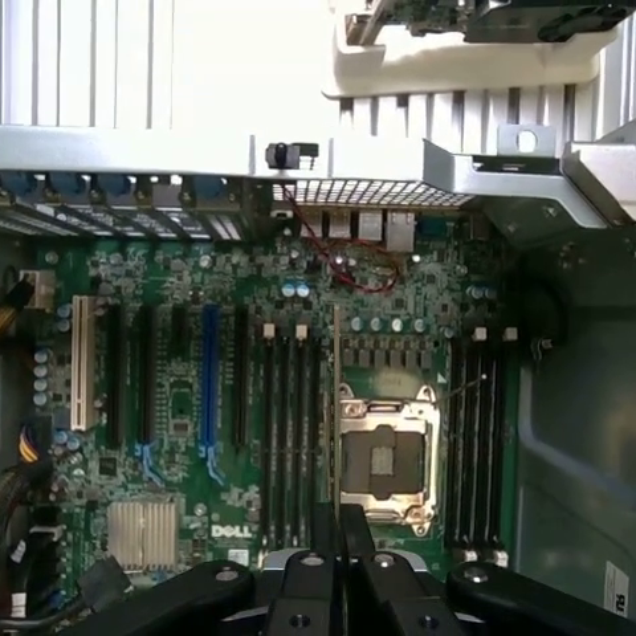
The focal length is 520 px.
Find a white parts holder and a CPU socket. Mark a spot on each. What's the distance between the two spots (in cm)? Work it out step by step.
White parts holder: pixel (436, 62), depth ~ 35.4 cm
CPU socket: pixel (388, 436), depth ~ 34.9 cm
Difference across the image ~ 25.6 cm
Depth difference = 35.4 - 34.9 = 0.5 cm
Distance = sqrt(difference across the image**2 + depth difference**2) = sqrt(25.6**2 + 0.5**2) = 25.6 cm
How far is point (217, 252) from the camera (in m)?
0.346
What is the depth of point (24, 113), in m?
0.353
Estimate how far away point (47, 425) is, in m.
0.339
